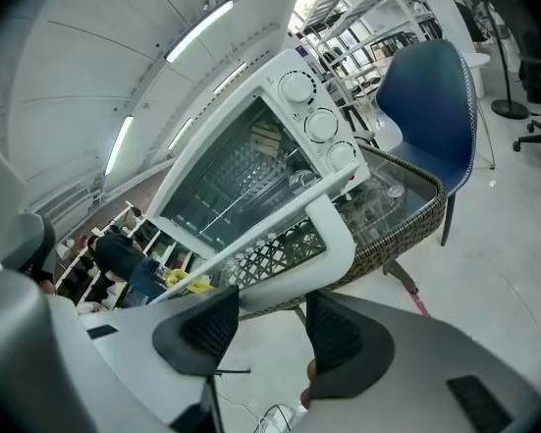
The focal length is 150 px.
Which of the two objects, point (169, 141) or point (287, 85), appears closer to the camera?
point (287, 85)

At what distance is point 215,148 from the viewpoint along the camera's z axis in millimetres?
251

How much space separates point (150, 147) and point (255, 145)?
4811 millimetres

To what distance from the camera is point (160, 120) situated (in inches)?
109.86

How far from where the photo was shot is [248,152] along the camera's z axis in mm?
449

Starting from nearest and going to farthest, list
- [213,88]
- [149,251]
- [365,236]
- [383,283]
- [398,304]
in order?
[365,236]
[398,304]
[383,283]
[149,251]
[213,88]

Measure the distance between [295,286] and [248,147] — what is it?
1.450 ft

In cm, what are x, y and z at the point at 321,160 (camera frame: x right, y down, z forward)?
(8.4, -9.2, 22.7)

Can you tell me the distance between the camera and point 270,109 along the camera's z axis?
0.195m

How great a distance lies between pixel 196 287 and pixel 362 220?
40.2 cm

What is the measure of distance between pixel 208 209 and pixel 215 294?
0.391 metres

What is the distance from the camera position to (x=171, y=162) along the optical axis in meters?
4.234

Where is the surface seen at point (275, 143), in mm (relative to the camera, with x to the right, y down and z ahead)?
(12, -178, 339)

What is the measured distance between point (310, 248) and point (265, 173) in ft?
1.034

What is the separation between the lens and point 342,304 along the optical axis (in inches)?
2.89

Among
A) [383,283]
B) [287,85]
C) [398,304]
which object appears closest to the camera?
[287,85]

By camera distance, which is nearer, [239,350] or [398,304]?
[398,304]

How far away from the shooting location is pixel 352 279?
0.708ft

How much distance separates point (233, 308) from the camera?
98 mm

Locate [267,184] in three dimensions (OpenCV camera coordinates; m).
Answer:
(-0.010, -0.114, 0.511)

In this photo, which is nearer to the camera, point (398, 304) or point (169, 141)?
point (398, 304)

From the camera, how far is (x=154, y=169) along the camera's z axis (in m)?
3.718

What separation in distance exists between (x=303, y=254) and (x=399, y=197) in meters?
0.203
